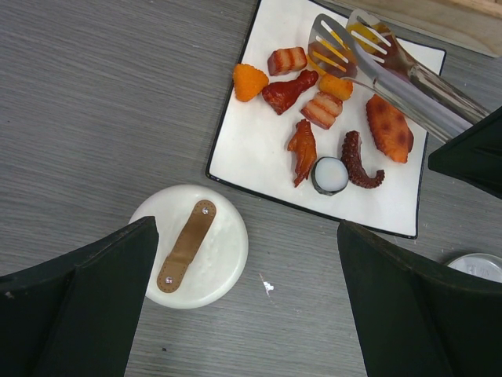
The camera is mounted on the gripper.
The white square plate at (249,160) lies ahead of the gripper tips, along the gripper axis, by 12.1 centimetres.
The approach-axis offset between the TCP and the white lid at (216,266) is 3.4 centimetres.
The TCP must translate sideways to align with the white lid at (216,266), by 2.8 centimetres left.
